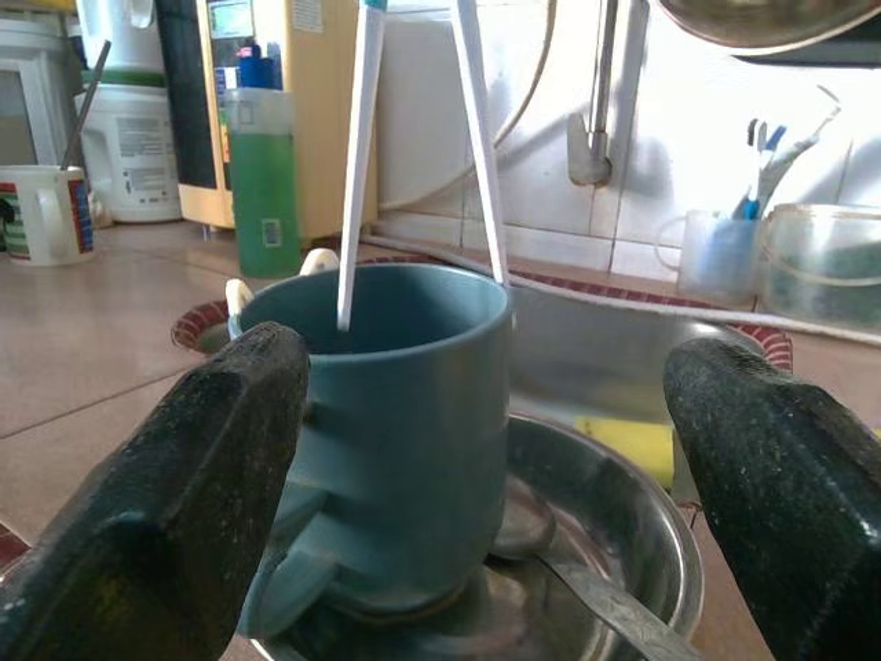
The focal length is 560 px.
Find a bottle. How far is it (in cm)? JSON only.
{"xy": [258, 113], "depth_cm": 48.8}
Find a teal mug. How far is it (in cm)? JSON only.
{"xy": [390, 512], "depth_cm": 14.1}
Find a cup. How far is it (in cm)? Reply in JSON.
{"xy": [44, 198], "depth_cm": 52.0}
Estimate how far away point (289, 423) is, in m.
0.089
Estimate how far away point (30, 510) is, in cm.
21.5
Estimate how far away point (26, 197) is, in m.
0.518
